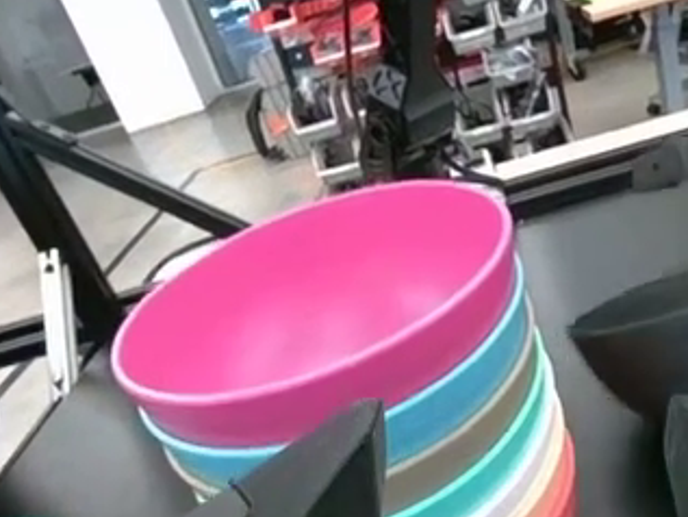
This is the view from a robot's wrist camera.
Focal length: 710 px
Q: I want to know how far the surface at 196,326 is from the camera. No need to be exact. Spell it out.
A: Thirty centimetres.
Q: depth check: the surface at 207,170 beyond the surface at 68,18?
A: No.
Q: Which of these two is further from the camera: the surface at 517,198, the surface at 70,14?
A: The surface at 70,14.
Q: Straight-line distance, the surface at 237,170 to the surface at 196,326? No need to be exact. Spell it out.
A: Three hundred seventy-four centimetres.
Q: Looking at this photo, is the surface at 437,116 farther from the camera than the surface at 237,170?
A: No.
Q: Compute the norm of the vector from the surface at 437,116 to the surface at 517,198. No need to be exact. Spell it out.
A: Eleven centimetres.
